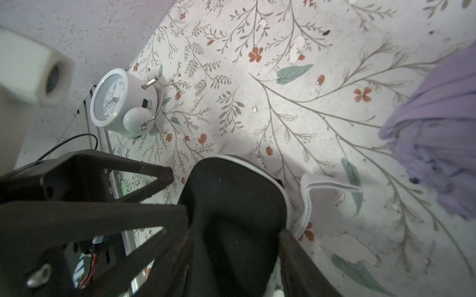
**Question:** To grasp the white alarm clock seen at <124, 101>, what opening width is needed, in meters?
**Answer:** around 0.096 m

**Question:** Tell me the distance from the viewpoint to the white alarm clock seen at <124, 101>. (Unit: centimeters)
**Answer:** around 21.0 cm

